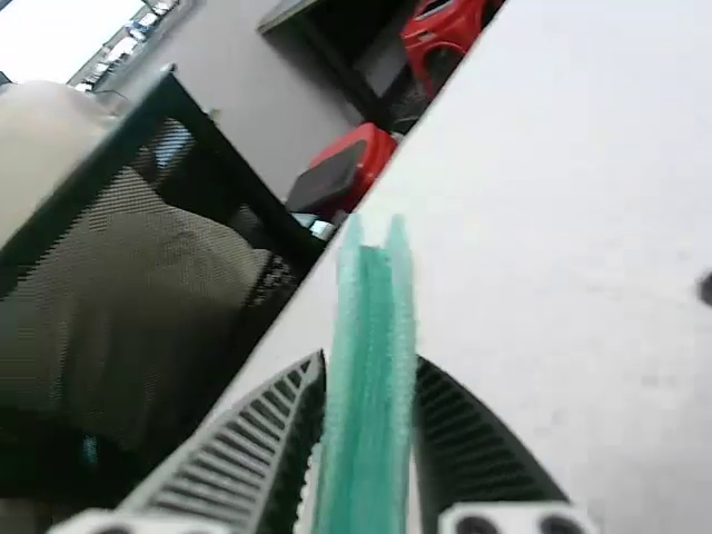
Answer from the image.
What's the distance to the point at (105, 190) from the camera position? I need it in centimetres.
Around 46.4 centimetres.
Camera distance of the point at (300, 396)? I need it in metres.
Depth: 0.109 metres.
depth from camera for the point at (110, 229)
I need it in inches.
It's 18.6 inches away.
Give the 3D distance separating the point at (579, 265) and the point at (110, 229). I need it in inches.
They're about 16.0 inches apart.
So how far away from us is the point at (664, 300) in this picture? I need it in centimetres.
It's about 23.4 centimetres away.
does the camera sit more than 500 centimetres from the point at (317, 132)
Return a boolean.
False
